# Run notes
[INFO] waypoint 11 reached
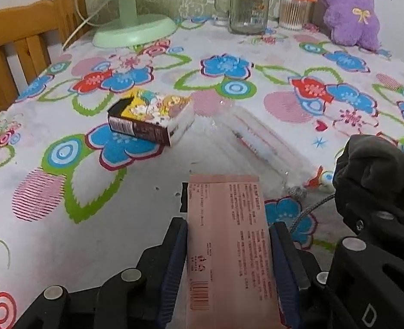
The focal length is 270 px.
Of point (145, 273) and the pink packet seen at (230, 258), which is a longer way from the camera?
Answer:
the pink packet seen at (230, 258)
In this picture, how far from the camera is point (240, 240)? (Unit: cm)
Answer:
~11 cm
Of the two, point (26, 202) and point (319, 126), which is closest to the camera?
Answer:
point (26, 202)
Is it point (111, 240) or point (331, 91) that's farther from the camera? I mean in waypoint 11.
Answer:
point (331, 91)
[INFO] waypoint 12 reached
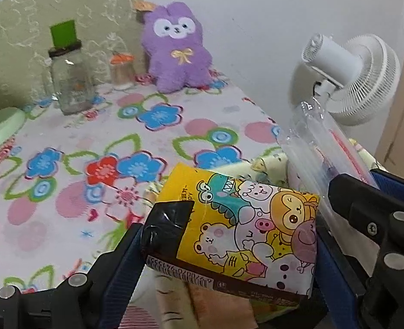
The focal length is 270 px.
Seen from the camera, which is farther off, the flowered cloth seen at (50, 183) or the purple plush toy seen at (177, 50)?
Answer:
the purple plush toy
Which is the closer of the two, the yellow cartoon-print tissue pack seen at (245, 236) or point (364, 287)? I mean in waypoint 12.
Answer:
point (364, 287)
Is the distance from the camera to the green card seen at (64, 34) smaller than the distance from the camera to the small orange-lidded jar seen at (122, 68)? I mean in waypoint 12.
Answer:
yes
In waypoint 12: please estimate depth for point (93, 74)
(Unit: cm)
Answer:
~59 cm
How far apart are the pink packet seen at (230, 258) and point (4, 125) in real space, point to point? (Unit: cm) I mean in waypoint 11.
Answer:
~34 cm
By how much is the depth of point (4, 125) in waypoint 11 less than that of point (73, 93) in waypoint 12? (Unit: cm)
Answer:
19 cm
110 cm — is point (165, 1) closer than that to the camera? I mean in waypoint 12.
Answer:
yes
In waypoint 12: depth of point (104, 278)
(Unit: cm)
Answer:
~8 cm
